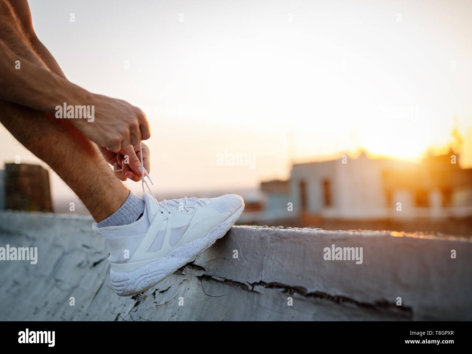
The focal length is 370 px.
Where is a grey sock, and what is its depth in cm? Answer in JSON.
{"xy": [125, 212], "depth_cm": 67.2}
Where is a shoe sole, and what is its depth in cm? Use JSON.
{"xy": [168, 261], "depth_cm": 69.6}
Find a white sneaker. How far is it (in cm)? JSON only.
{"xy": [165, 239], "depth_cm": 70.0}
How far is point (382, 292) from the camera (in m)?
0.544
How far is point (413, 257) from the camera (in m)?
0.534
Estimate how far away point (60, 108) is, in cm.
59.4
